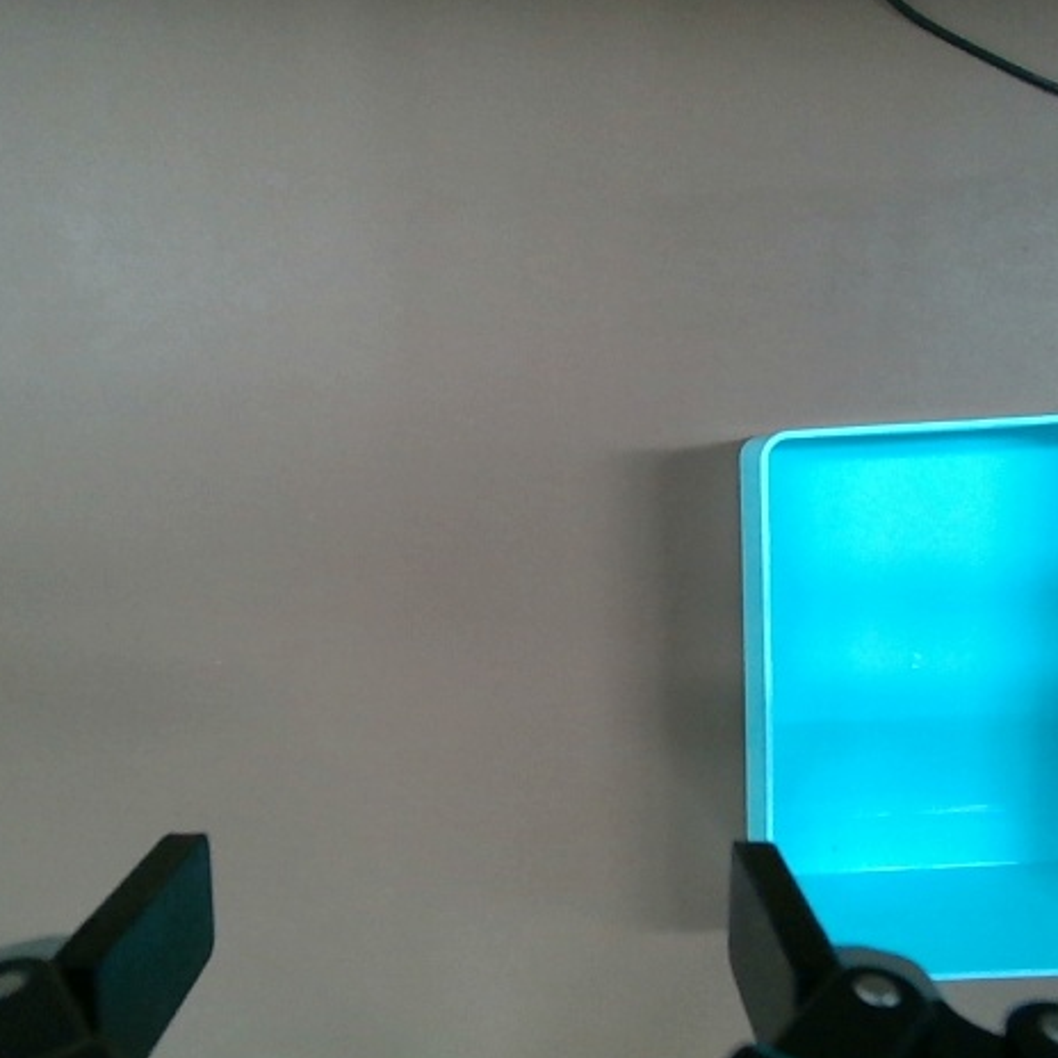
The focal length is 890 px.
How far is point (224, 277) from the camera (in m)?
0.536
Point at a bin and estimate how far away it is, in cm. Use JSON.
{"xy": [977, 692], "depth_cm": 57.1}
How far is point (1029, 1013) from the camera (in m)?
0.100
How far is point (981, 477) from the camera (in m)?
0.549
